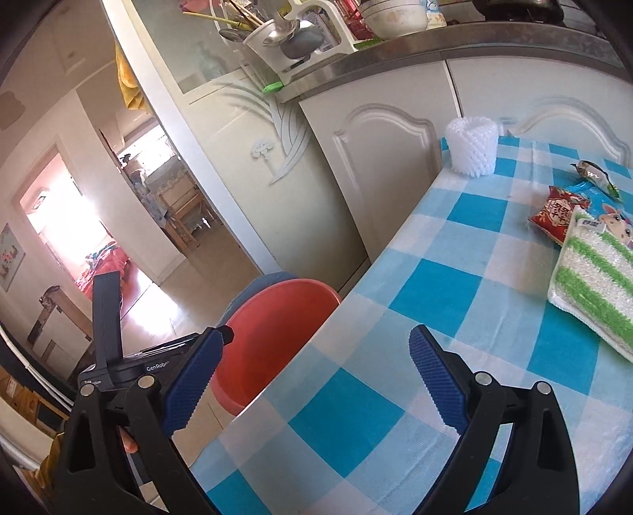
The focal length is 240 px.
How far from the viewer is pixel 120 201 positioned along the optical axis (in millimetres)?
1685

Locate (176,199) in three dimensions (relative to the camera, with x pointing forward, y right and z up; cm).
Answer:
(205.8, -139.9, 61.8)

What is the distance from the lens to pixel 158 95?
368 mm

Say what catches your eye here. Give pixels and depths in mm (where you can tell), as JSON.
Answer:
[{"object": "bucket", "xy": [273, 329], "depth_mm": 427}, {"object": "small foil wrapper", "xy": [596, 172]}, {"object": "doorway", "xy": [191, 214], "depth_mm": 2360}, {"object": "green-striped packet", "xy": [594, 277]}, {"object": "red snack wrapper", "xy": [556, 212]}, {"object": "white foam sleeve", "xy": [473, 147], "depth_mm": 206}]

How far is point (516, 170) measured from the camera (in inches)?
8.48

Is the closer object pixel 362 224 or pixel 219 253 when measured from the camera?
pixel 362 224

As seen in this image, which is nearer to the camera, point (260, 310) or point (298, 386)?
point (298, 386)

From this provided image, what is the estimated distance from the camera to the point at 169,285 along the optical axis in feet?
6.62

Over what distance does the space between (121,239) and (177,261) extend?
66.5 cm

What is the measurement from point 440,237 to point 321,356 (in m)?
0.15

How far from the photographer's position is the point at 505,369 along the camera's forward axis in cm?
10.4

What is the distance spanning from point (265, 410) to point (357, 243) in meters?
0.85

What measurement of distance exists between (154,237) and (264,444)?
97.63 inches

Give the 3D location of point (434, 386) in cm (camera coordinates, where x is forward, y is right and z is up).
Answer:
(8.0, 4.6, -5.0)

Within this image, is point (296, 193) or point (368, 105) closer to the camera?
point (368, 105)

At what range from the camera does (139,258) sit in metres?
1.96

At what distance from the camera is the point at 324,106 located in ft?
1.67

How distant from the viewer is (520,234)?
0.16 meters
